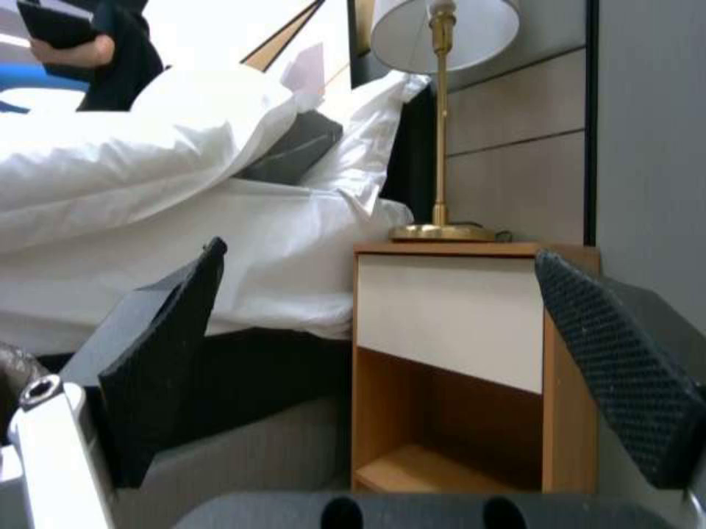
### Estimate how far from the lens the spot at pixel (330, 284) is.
~734 mm

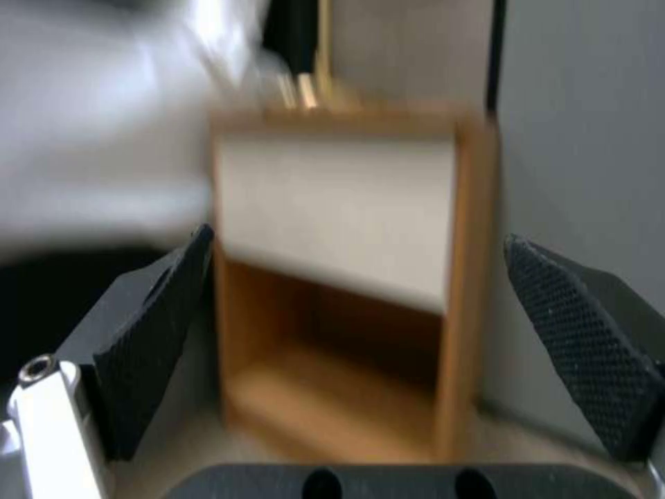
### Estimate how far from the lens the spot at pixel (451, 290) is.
~353 mm

